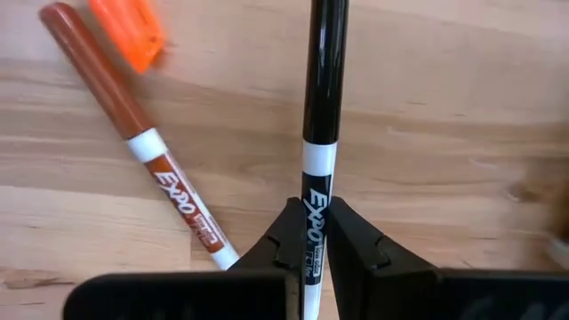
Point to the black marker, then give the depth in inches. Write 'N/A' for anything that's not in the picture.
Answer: (322,80), 3.2 in
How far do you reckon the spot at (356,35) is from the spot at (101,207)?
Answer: roughly 5.2 in
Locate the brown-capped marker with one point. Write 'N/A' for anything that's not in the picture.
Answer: (133,124)
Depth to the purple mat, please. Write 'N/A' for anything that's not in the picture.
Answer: N/A
